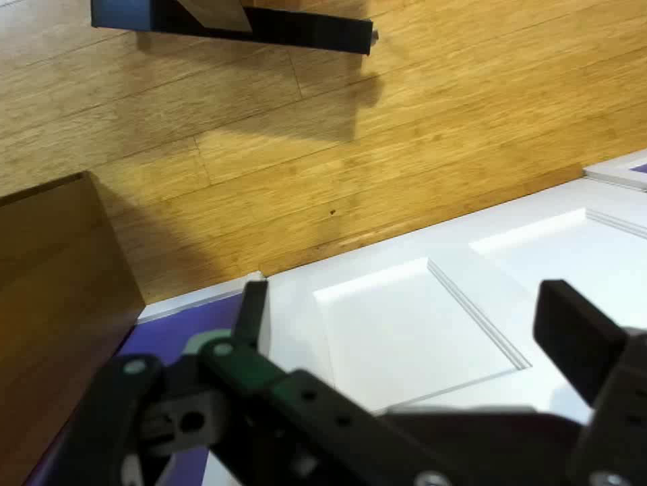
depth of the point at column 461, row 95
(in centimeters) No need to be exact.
Around 129 centimeters

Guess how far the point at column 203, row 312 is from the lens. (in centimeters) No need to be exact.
Around 123 centimeters

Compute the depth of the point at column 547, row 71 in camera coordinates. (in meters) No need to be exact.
Around 1.29 meters

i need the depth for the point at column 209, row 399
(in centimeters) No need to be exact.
Around 11 centimeters

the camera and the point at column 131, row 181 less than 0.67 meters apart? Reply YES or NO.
NO

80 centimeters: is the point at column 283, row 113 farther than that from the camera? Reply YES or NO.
YES

